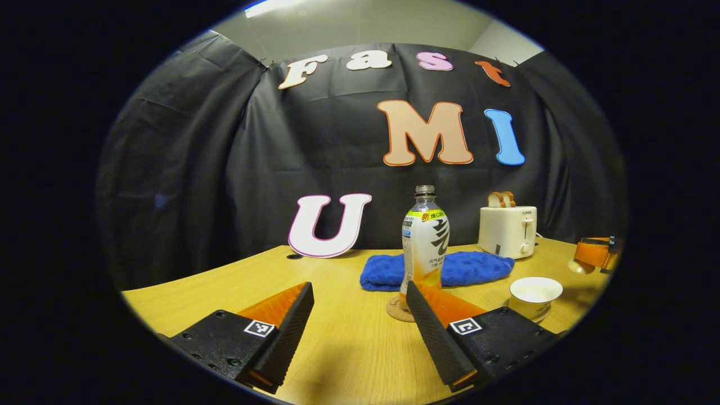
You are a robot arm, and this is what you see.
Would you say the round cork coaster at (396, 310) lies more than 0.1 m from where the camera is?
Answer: Yes.
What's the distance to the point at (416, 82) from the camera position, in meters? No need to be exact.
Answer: 0.55
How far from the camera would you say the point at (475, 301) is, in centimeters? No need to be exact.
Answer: 20
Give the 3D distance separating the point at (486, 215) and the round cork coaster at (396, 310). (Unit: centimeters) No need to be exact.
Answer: 44
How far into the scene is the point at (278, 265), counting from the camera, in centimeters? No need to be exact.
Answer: 45
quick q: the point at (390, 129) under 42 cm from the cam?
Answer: No.
